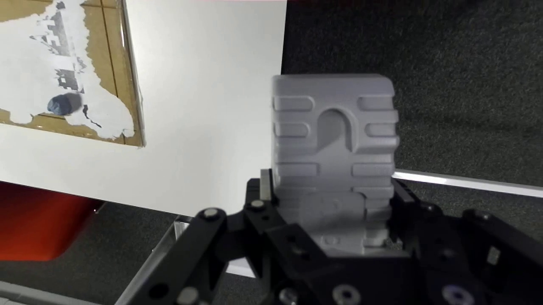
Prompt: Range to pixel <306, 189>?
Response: Relative to the camera, pixel <306, 189> sits at a depth of 137 millimetres.

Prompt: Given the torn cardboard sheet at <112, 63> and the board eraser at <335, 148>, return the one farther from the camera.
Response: For the torn cardboard sheet at <112, 63> versus the board eraser at <335, 148>, the deeper object is the torn cardboard sheet.

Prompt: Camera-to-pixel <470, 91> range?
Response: In camera coordinates, pixel <470, 91> has a depth of 1010 millimetres.

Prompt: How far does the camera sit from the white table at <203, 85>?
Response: In this image, the depth of the white table at <203, 85> is roughly 379 millimetres.

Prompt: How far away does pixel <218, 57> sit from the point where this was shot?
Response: The camera sees pixel <218, 57> at a depth of 359 millimetres.

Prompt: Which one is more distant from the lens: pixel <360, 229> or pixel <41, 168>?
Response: Between pixel <360, 229> and pixel <41, 168>, the one lying at greater depth is pixel <41, 168>.

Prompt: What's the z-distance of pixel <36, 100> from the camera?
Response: In this image, the depth of pixel <36, 100> is roughly 438 millimetres.

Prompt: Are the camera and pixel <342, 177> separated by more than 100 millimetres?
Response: yes

